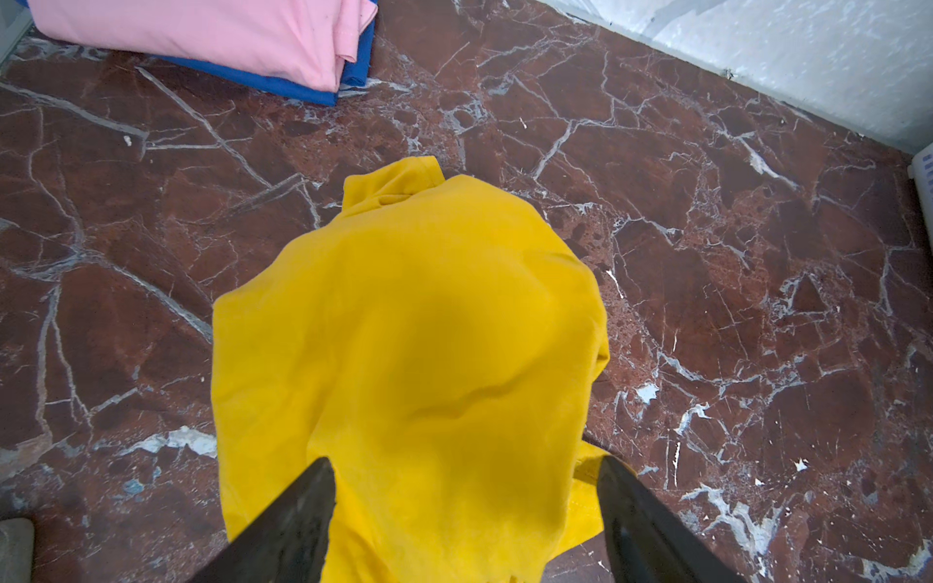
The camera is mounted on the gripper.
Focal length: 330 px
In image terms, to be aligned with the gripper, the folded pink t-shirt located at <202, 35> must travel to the right.
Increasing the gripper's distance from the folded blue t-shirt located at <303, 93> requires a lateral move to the right.
